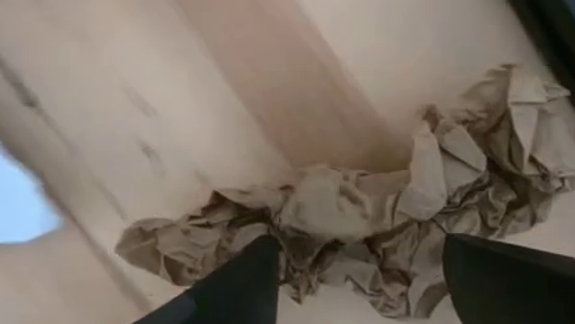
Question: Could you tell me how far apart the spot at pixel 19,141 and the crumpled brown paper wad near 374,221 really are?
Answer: Approx. 10.1 cm

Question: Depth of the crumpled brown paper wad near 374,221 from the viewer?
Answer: Approx. 10.4 cm

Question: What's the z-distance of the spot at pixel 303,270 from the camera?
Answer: Approx. 11.5 cm

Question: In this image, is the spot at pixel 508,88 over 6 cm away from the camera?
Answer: Yes

